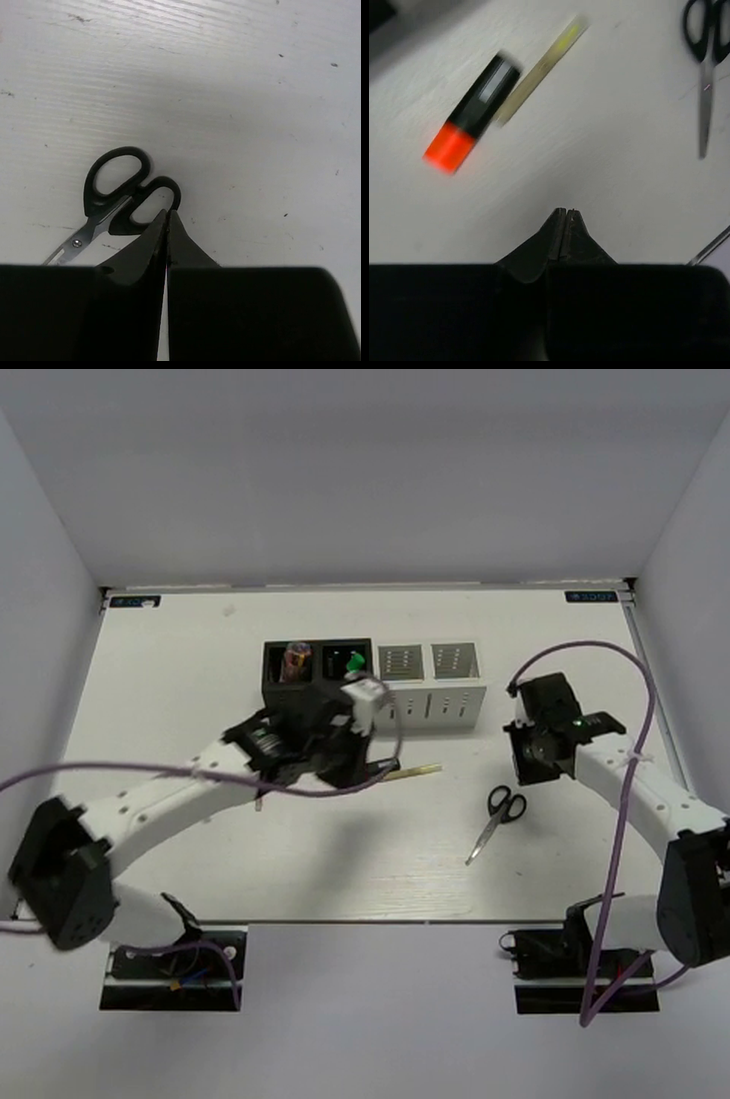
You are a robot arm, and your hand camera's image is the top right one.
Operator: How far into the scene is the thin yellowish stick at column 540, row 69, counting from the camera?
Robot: 247 mm
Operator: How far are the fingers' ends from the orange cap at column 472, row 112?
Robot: 135 mm
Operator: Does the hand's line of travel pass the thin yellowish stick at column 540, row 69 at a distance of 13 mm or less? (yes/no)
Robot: no
